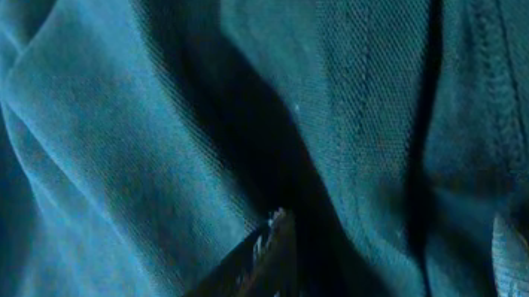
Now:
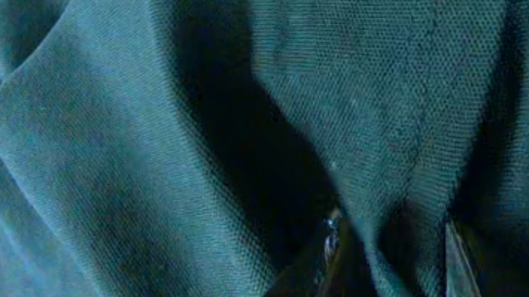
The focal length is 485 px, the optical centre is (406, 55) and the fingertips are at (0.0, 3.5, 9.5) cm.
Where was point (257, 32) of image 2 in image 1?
out of view
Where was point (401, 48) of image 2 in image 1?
out of view
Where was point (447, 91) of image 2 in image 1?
[386, 28]
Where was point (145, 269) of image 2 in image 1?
[155, 212]
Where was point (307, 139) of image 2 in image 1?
[272, 85]
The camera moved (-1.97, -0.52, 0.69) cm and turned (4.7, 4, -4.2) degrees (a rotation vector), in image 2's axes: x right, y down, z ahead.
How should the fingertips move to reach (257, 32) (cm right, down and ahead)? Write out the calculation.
In image 1: out of view, so can't triangulate
Estimated depth ≈ 12.1 cm
Right of the camera = (x − centre x) × depth ÷ focal length = (257 − 406) × 12.1 ÷ 485 = -3.7 cm
Down from the camera = (y − centre y) × depth ÷ focal length = (32 − 55) × 12.1 ÷ 485 = -0.6 cm
Offset = (right, down, depth) − fingertips = (-3.7, -0.6, 12.1) − (0.0, 3.5, 9.5) = (-3.7, -4.1, 2.6) cm
If I closed now, would that point be between the fingertips? no
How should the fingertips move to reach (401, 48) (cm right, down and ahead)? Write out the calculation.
In image 1: out of view, so can't triangulate
Estimated depth ≈ 10.3 cm
Right of the camera = (x − centre x) × depth ÷ focal length = (401 − 406) × 10.3 ÷ 485 = -0.1 cm
Down from the camera = (y − centre y) × depth ÷ focal length = (48 − 55) × 10.3 ÷ 485 = -0.1 cm
Offset = (right, down, depth) − fingertips = (-0.1, -0.1, 10.3) − (0.0, 3.5, 9.5) = (-0.1, -3.6, 0.8) cm
If I closed now, would that point be between the fingertips? no
